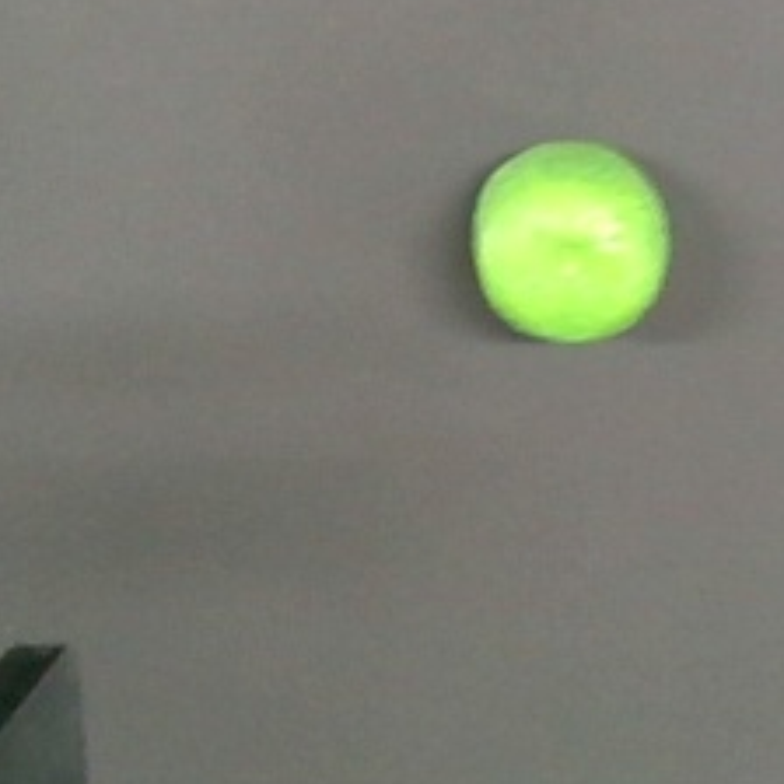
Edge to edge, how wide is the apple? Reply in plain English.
Around 73 millimetres, I'd say.
